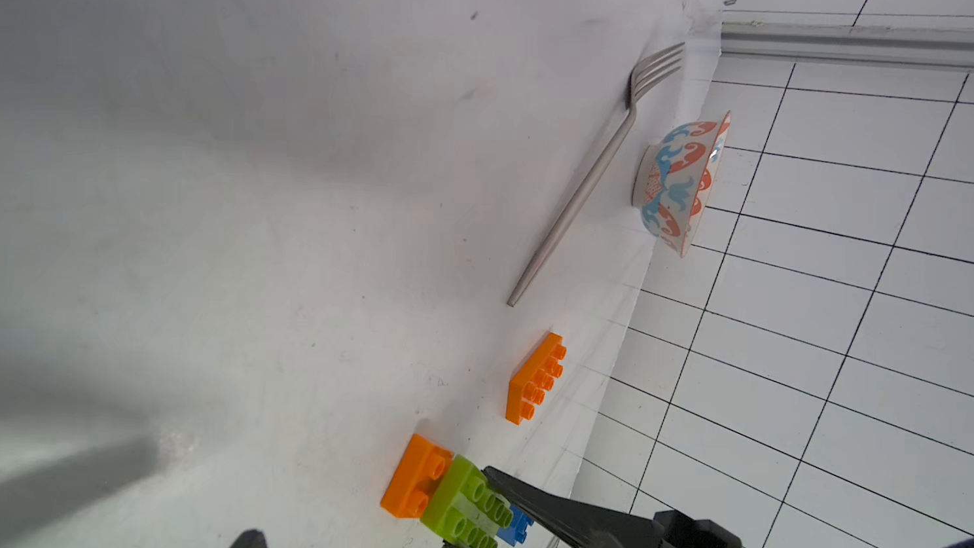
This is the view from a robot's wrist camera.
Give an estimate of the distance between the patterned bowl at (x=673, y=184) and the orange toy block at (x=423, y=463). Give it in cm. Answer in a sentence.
My estimate is 31.4 centimeters.
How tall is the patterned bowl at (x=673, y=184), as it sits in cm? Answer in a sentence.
I'd say 5.1 centimeters.
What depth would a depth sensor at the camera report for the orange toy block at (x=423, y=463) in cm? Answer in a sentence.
I'd estimate 19.0 centimeters.
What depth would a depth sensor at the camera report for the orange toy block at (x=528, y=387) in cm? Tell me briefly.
Roughly 28.7 centimeters from the viewpoint.
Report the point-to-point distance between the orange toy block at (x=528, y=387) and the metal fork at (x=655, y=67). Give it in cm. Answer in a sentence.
It comes to 23.4 centimeters.
